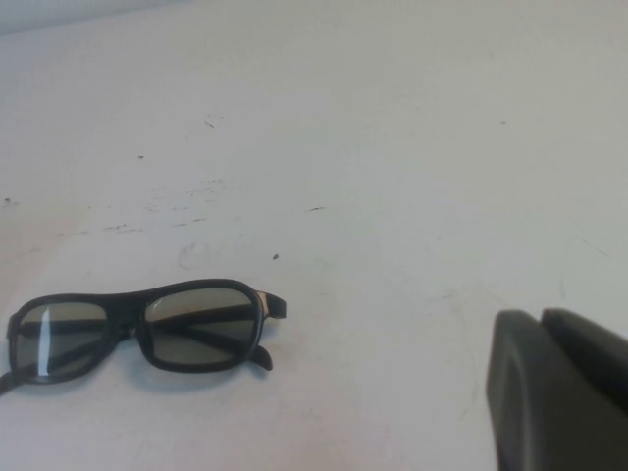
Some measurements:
Along the camera's viewing axis, the spot at (315, 166) is 44 cm out.
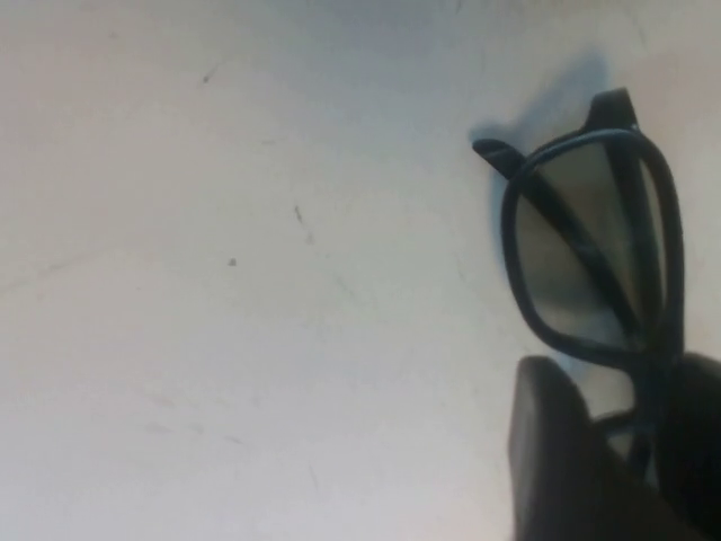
Along the camera's viewing axis, the spot at (379, 245) is 20 cm out.
